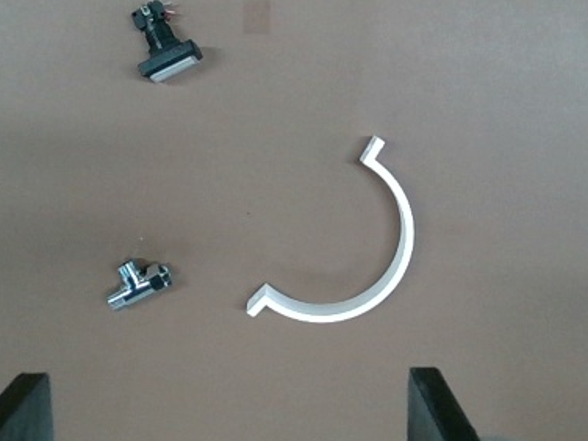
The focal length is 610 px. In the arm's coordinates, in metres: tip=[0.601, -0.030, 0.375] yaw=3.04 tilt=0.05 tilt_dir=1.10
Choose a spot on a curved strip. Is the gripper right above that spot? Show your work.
Curved strip: at (271, 297)
Spot straight below the gripper: (267, 168)
Gap right in the image ≈ 0.002 m
Gap up in the image ≈ -0.115 m
Image right, in the arm's axes = (cos(yaw), sin(yaw)) = (cos(3.04), sin(3.04)) = (-0.995, 0.101)
Image up, in the arm's axes = (-sin(yaw), cos(yaw)) = (-0.101, -0.995)
Move = gap right * image right + gap up * image up = 0.002 * (-0.995, 0.101) + (-0.115) * (-0.101, -0.995) = (0.010, 0.115) m
Target = tip + move = (0.601, -0.030) + (0.010, 0.115) = (0.611, 0.085) m
Length of the move = sqrt(0.010^2 + 0.115^2) = 0.115 m
Lined up (within 0.02 m)? 0.115 >= 0.02, so no
